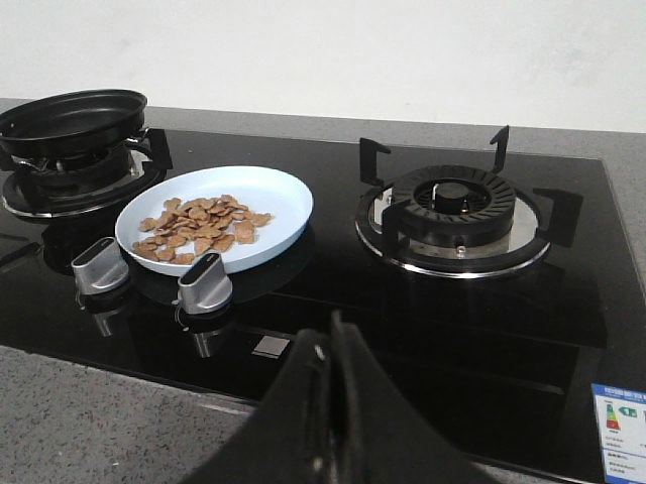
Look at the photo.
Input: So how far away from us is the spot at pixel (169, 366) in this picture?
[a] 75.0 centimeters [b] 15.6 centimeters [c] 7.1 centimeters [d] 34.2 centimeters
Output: d
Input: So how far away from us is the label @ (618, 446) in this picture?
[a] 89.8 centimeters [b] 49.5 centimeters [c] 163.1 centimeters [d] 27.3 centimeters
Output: d
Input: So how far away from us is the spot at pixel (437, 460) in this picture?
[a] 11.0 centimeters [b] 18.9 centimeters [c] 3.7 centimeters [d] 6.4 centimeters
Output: d
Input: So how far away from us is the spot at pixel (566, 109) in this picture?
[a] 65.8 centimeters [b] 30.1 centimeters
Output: a
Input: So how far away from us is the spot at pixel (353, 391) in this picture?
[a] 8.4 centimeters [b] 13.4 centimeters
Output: a
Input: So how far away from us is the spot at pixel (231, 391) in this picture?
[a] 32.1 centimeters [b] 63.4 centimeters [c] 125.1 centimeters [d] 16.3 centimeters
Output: a
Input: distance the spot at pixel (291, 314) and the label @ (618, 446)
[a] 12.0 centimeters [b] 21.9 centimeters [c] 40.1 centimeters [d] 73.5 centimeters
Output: b
